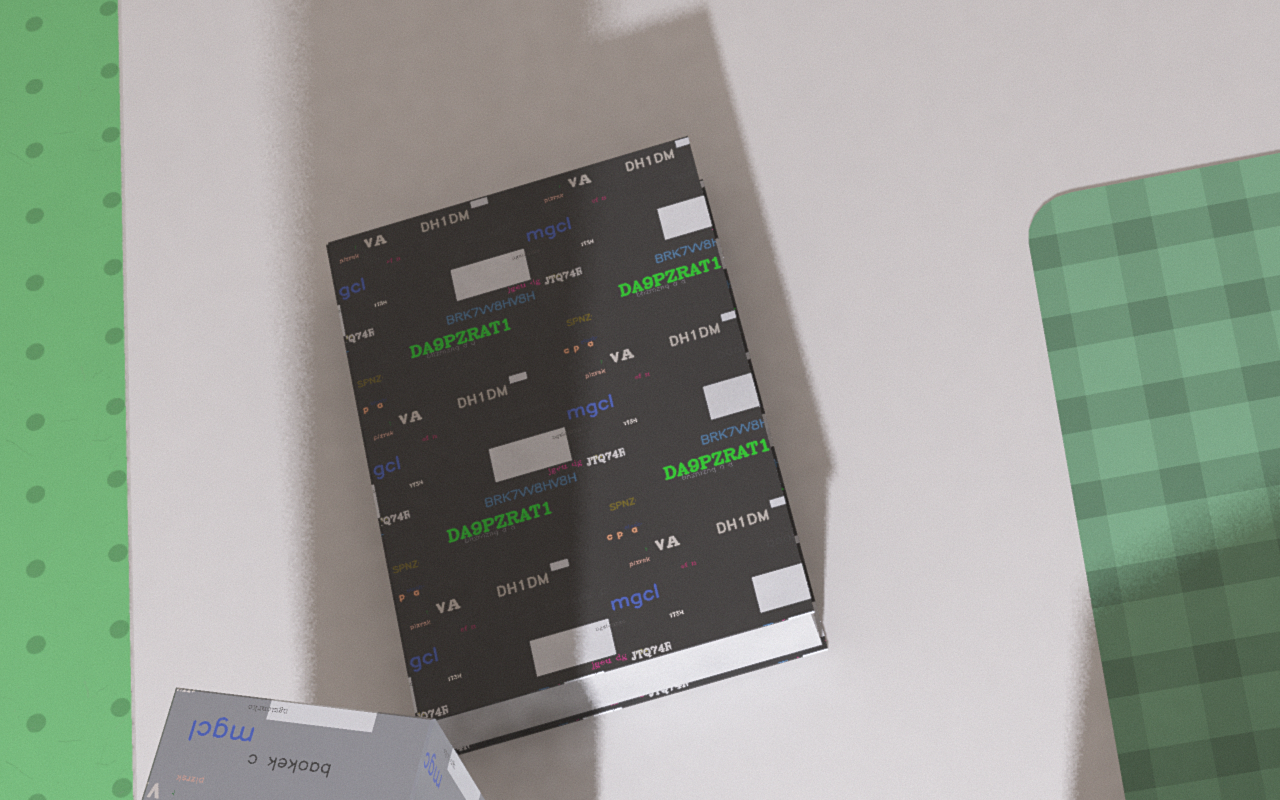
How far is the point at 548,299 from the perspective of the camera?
3.722 feet

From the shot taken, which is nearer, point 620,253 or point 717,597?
point 717,597

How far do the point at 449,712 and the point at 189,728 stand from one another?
0.184 metres

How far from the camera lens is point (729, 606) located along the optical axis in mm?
1063

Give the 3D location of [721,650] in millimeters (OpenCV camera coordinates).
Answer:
(25, 78, 1070)

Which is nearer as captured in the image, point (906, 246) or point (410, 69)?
point (906, 246)

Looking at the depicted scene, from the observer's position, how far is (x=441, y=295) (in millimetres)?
1144

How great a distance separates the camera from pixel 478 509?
3.607 ft

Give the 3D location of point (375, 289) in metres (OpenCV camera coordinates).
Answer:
(-0.088, -0.037, 1.151)

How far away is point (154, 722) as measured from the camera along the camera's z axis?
3.664 feet

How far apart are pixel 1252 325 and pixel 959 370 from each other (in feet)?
0.311

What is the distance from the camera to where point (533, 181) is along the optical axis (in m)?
1.160

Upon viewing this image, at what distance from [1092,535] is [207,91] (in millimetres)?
373

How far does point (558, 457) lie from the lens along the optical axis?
110.3 centimetres

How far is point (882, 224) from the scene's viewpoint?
1155 mm

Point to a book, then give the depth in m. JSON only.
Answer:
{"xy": [569, 450], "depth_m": 1.103}

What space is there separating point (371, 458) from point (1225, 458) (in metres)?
0.273
